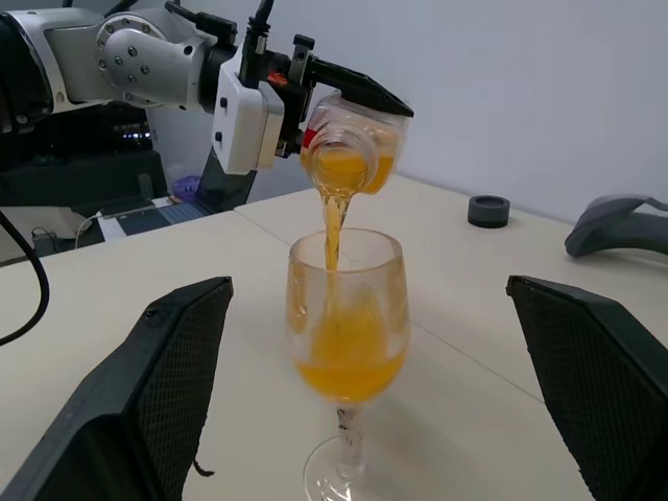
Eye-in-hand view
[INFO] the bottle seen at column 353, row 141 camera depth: 23 cm.
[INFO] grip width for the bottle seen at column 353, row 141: 6 cm.
